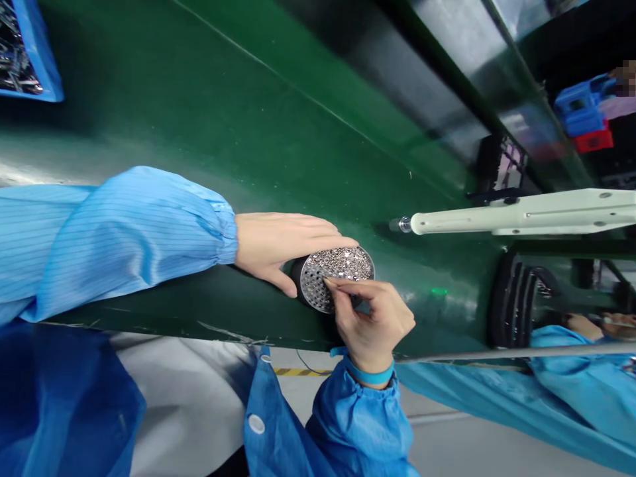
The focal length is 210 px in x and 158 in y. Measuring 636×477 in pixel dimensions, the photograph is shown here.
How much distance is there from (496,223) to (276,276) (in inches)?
8.37

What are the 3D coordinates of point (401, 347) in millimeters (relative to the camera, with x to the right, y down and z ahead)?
(131, 235, 371)

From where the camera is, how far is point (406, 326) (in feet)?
0.706

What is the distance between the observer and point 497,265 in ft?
1.973

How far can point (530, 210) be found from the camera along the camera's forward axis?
8.34 inches

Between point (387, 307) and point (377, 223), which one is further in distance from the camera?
point (377, 223)

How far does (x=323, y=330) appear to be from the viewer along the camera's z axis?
0.909 feet

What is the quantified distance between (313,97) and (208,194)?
0.246 metres

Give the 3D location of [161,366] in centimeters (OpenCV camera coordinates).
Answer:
(-18.6, 20.4, 22.0)

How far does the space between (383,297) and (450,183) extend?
1.271ft

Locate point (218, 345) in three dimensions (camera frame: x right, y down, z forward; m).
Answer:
(-0.160, 0.230, 0.314)

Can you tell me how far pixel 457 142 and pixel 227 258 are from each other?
0.568 metres

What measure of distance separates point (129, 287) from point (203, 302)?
68 millimetres

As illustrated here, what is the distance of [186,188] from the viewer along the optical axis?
0.154 meters

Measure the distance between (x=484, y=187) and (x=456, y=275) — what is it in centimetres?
26.3

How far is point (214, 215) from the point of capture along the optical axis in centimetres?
14.3

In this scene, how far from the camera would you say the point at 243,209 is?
21.9 cm

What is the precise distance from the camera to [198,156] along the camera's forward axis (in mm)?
190

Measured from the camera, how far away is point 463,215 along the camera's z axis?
0.803ft
